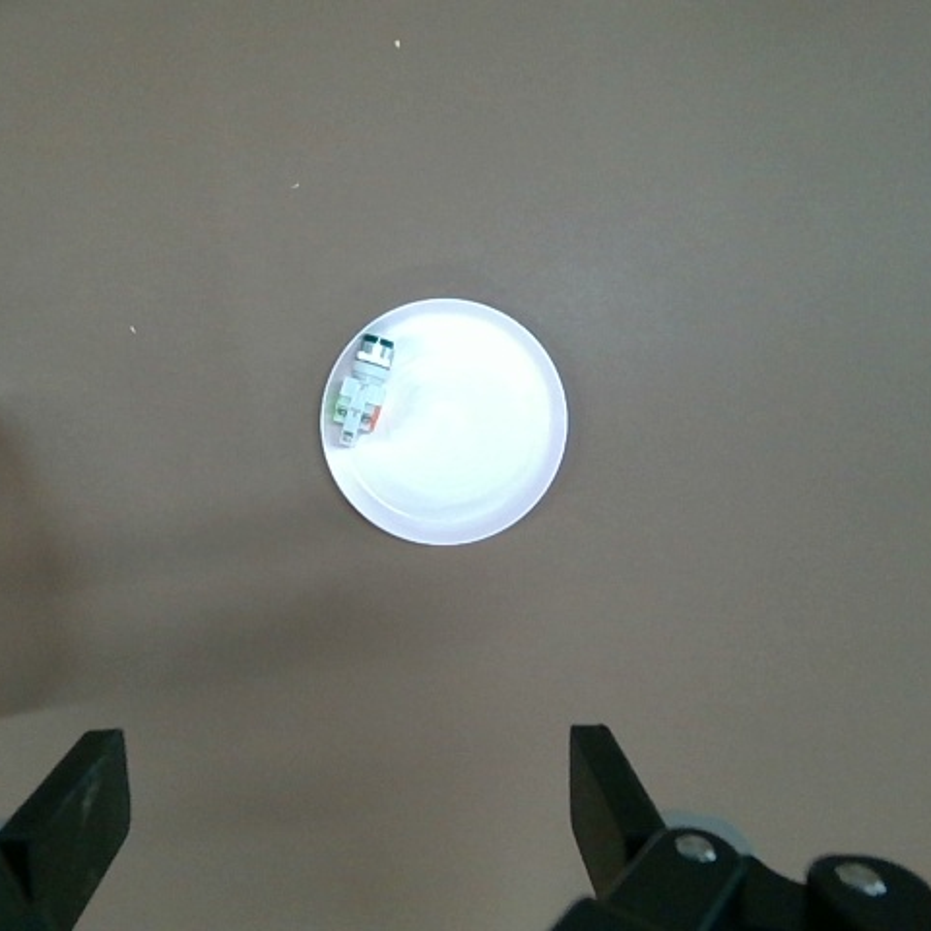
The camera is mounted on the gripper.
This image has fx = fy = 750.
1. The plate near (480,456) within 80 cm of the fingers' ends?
yes
